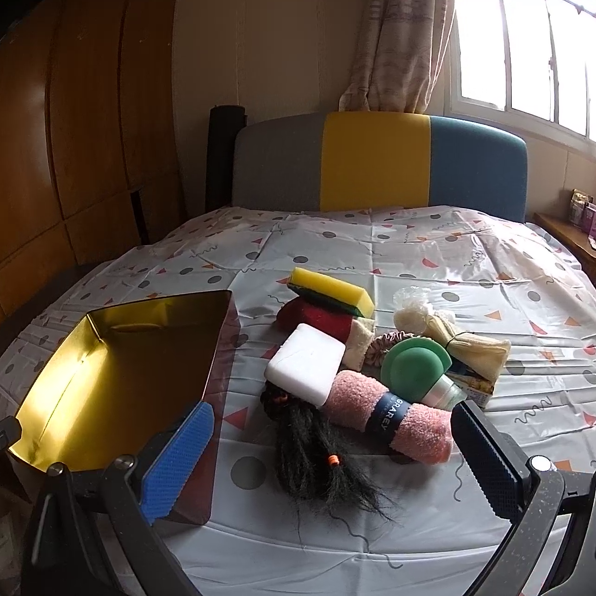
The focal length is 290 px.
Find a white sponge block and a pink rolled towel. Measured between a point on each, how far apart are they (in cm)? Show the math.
White sponge block: at (306, 363), depth ≈ 24.8 cm
Pink rolled towel: at (389, 416), depth ≈ 22.0 cm
Offset in the image plane ≈ 8.1 cm
Depth offset = 24.8 - 22.0 = 2.8 cm
Distance = √(offset in the image plane² + depth offset²) = √(8.1² + 2.8²) = 8.6 cm
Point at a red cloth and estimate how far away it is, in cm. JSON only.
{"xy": [315, 316], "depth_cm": 33.0}
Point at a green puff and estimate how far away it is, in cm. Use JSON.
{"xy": [415, 369], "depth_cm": 26.0}
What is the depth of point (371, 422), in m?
0.224
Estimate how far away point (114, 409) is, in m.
0.246
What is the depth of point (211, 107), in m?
1.035
